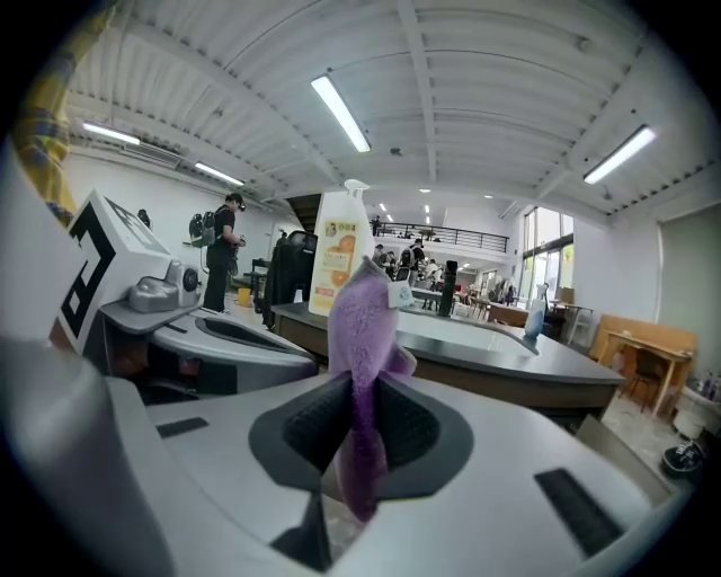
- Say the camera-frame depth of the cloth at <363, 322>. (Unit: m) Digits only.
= 0.11
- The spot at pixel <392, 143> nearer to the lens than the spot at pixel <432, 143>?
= No
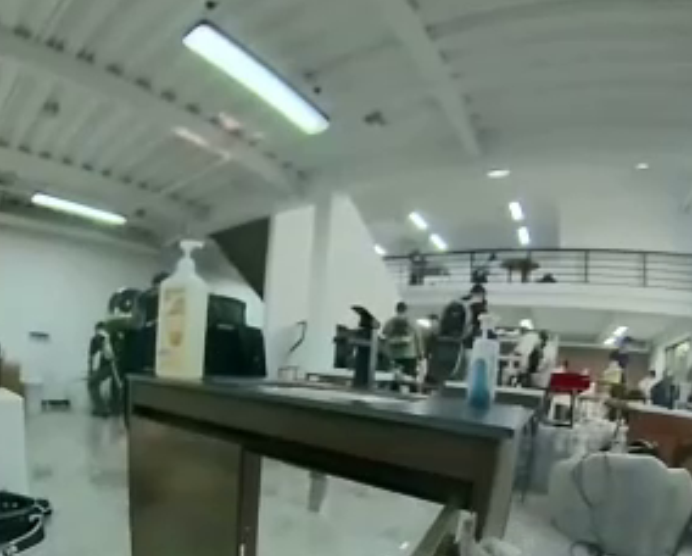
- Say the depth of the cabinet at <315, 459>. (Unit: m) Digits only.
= 0.48
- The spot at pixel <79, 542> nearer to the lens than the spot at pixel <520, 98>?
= Yes
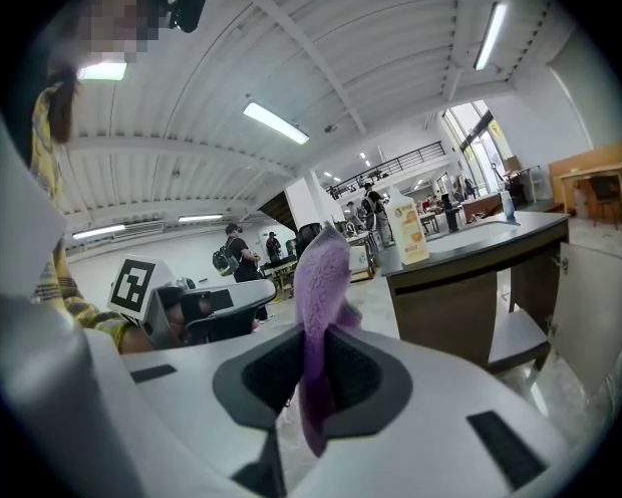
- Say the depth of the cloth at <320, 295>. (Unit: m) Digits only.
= 0.11
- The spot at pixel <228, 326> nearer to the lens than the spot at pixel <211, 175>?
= Yes
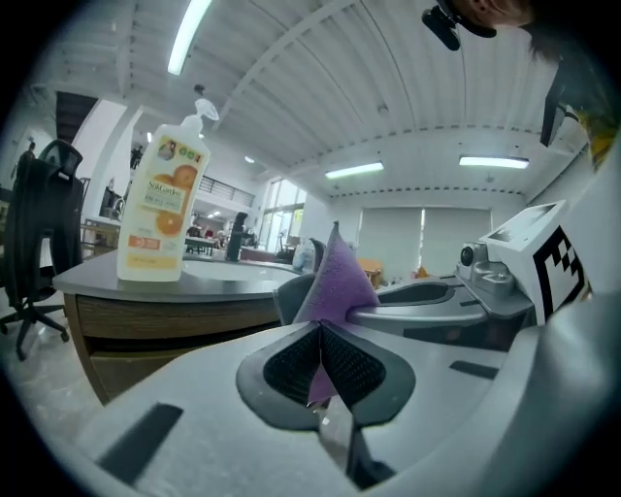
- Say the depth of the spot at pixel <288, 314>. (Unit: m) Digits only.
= 0.14
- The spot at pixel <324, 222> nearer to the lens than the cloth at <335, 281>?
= No
